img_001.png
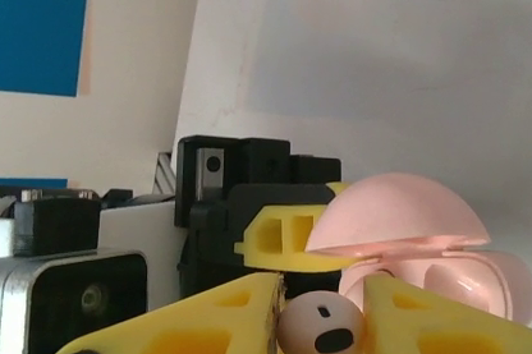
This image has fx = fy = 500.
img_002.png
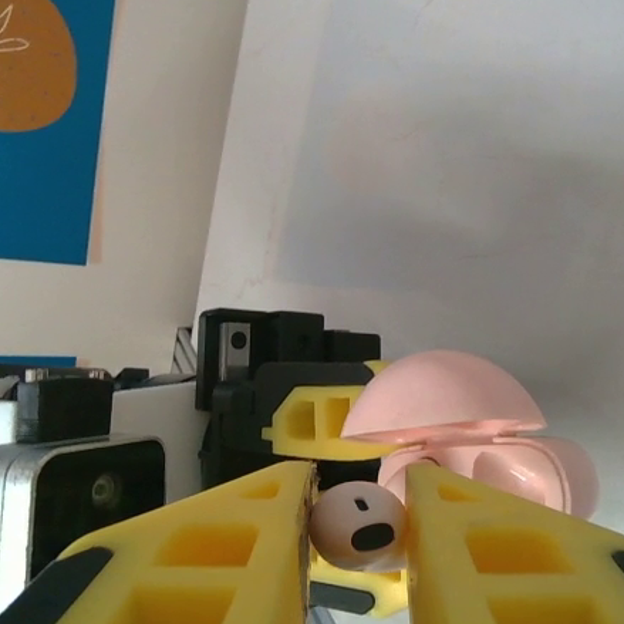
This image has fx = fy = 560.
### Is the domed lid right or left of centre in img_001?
right

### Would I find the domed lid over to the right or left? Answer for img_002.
right

